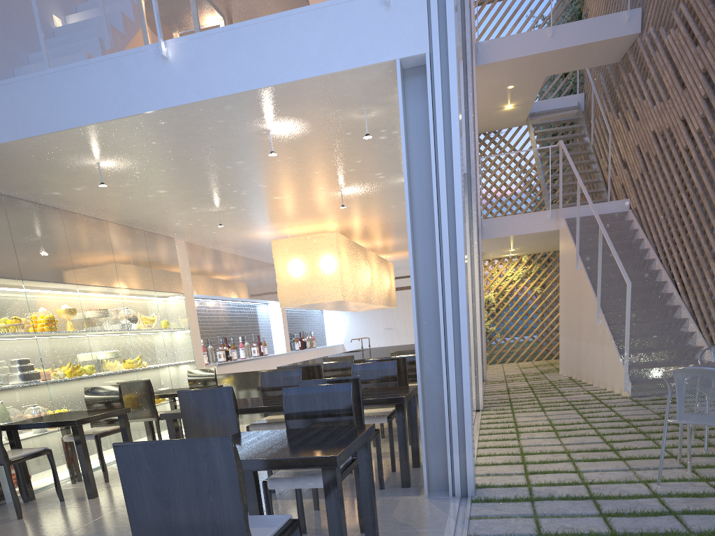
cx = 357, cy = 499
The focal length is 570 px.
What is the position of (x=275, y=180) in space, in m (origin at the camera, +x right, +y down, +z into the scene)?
(-0.37, -1.43, 2.58)

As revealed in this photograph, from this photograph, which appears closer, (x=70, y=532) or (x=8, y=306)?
(x=70, y=532)

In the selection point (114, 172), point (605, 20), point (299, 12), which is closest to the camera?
point (299, 12)

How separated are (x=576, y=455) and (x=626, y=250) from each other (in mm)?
3022

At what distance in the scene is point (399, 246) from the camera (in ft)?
16.5

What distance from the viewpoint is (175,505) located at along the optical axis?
85cm

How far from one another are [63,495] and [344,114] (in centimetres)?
180

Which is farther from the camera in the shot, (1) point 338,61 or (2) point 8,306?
(2) point 8,306

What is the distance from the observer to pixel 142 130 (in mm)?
1856

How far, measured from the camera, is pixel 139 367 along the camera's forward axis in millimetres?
3272

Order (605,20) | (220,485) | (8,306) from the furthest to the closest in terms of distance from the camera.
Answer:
(605,20)
(8,306)
(220,485)

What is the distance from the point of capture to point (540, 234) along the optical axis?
5.13 m

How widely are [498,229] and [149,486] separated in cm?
507

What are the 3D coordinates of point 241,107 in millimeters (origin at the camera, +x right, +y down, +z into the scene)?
(-352, -1193, 1748)

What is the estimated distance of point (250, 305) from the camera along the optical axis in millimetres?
5121

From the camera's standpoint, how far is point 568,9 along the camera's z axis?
592cm

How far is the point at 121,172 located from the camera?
7.40 ft

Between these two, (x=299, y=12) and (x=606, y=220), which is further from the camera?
(x=606, y=220)

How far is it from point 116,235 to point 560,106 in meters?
5.33

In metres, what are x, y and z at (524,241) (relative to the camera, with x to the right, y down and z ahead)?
(1.61, -2.48, 5.55)

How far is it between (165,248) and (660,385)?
10.3 ft

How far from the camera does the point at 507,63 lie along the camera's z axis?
4.75 m

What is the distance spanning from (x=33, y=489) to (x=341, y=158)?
187 cm
